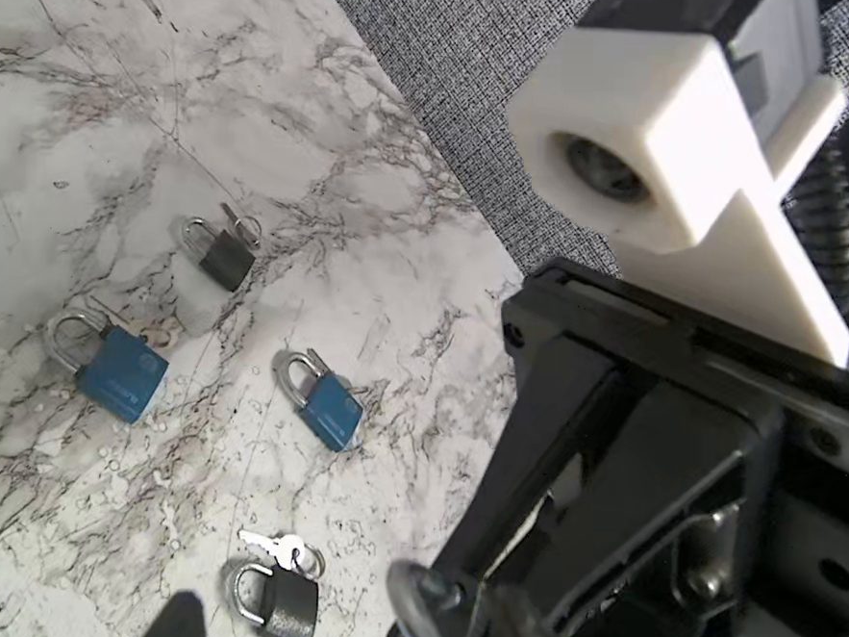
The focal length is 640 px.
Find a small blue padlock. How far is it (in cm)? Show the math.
Pixel: (120, 375)
Edge pixels: (47, 325), (154, 393)
Apparent size = sqrt((154 - 47)^2 + (393 - 325)^2) = 127 px
Actual size: about 6.4 cm
Depth = focal length * actual size / apparent size = 640 * 6.4 / 127 = 32.3 cm
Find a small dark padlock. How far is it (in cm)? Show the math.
Pixel: (287, 604)
Edge pixels: (228, 588), (315, 617)
Apparent size = sqrt((315 - 228)^2 + (617 - 588)^2) = 92 px
Actual size: about 4.6 cm
Depth = focal length * actual size / apparent size = 640 * 4.6 / 92 = 32.0 cm
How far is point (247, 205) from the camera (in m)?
0.47
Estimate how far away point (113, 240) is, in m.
0.38
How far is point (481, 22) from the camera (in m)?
0.73
